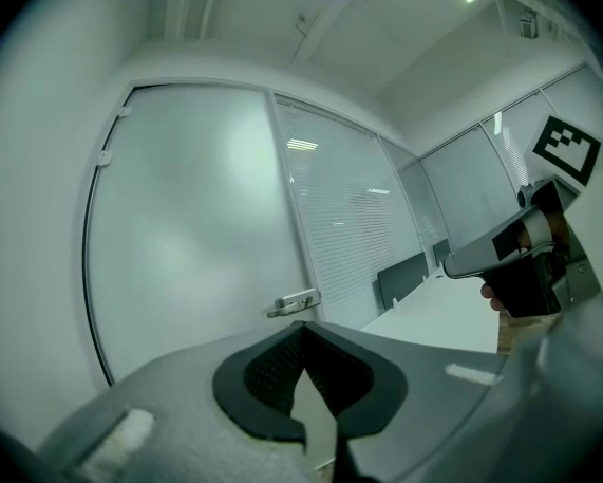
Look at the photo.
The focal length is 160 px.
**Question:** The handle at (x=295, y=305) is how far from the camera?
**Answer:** approx. 58.7 centimeters

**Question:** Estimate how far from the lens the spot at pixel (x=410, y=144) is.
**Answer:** approx. 212.3 centimeters

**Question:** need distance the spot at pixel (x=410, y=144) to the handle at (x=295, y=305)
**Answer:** approx. 303.7 centimeters

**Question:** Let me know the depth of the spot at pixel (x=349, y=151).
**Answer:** approx. 109.2 centimeters

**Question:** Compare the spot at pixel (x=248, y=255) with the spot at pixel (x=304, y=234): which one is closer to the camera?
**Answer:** the spot at pixel (x=248, y=255)

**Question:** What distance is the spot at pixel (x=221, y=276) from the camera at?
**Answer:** approx. 51.5 centimeters

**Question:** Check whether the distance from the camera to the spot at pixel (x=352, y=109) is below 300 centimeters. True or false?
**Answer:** true

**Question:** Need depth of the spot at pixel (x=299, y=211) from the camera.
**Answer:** approx. 71.9 centimeters

